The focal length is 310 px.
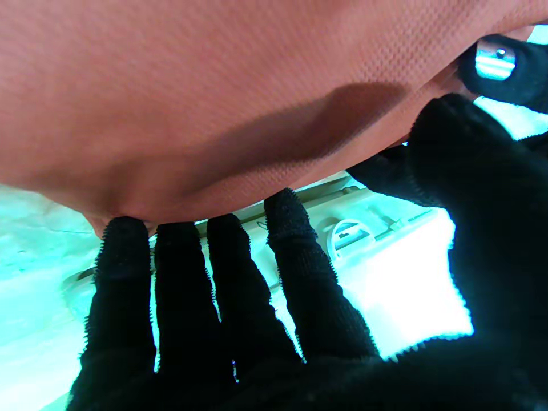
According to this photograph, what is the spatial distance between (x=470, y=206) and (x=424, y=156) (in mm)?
18

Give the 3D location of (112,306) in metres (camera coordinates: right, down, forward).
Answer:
(-0.050, 0.031, 0.093)

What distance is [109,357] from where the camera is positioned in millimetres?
84

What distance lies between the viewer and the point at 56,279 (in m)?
0.184

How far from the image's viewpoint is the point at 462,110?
78 millimetres

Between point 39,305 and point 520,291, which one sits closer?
point 520,291

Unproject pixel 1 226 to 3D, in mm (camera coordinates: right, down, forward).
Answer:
(-111, 9, 120)

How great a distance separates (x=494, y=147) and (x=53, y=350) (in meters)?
0.411

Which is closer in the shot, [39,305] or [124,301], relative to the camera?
[124,301]

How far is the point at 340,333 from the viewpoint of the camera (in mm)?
93

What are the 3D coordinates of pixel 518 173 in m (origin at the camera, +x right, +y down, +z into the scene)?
(0.047, -0.006, 0.062)

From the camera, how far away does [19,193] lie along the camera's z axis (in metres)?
0.109

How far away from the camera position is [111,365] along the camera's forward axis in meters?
0.082

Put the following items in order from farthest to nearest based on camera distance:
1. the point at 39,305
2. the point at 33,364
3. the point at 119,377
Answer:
the point at 33,364, the point at 39,305, the point at 119,377

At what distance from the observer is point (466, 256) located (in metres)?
0.065

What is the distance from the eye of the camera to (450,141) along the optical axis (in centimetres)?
7.5

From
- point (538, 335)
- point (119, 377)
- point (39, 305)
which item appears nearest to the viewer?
point (538, 335)

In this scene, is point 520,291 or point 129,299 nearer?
point 520,291

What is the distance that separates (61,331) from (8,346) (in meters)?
0.041

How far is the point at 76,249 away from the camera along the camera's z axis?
16.5cm

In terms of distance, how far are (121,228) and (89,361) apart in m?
0.041

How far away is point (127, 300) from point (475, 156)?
0.331 feet
